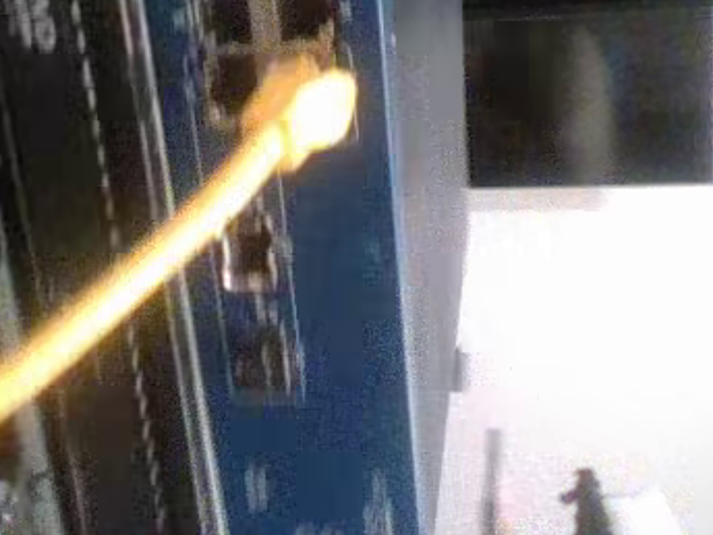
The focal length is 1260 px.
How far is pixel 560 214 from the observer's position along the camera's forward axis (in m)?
2.882

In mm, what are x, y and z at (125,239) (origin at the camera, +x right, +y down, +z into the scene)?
(-45, -5, 245)

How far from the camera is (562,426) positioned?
3.175m

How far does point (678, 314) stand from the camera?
3.038 meters

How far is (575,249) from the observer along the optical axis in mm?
2928

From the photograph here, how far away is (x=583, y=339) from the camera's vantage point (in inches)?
120.18

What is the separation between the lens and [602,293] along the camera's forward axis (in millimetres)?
2996

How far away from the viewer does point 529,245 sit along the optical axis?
2.911m

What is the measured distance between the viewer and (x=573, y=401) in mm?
3137

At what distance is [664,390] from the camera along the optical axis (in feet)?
10.327
